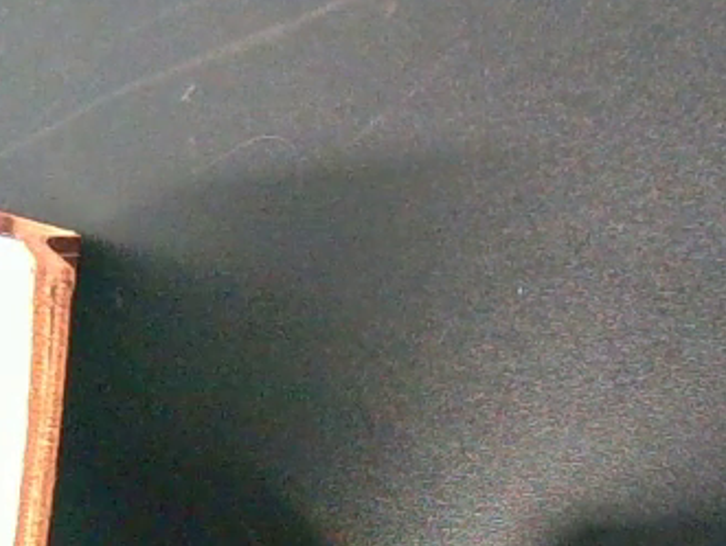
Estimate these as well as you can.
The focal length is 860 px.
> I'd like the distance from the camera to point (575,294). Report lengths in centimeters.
10.2 cm
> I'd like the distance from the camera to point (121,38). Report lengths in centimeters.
16.2 cm
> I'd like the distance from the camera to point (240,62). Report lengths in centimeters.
14.2 cm
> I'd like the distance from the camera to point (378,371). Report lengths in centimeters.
11.7 cm
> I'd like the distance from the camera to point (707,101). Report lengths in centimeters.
9.6 cm
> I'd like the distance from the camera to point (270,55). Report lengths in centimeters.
13.9 cm
